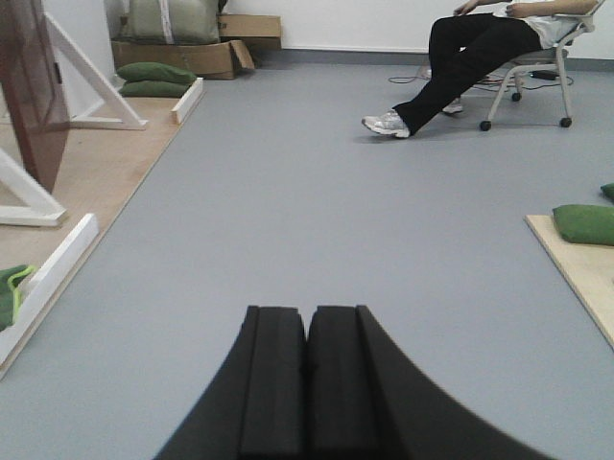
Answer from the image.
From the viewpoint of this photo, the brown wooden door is 1.857 m away.
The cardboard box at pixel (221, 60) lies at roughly 3.393 m from the camera.
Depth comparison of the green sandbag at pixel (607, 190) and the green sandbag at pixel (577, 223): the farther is the green sandbag at pixel (607, 190).
